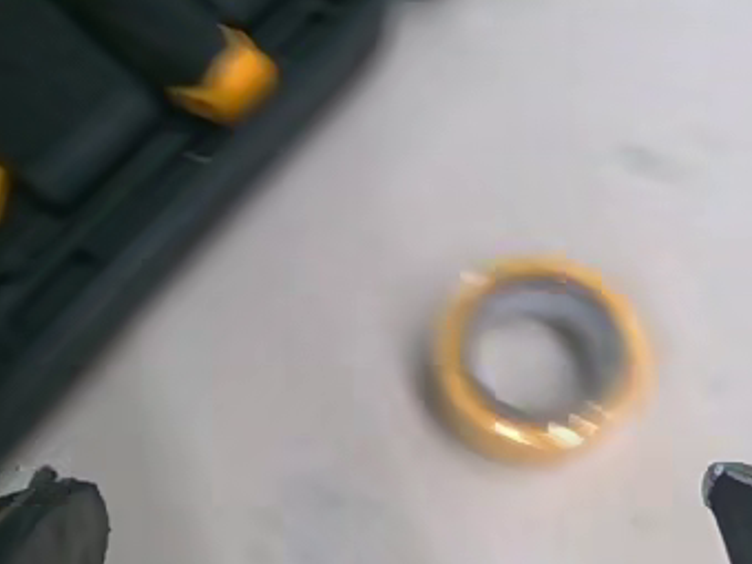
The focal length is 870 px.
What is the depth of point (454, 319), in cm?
18.1
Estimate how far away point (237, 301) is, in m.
0.206
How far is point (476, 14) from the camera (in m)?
0.228
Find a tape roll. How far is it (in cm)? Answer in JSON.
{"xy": [554, 290], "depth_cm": 18.5}
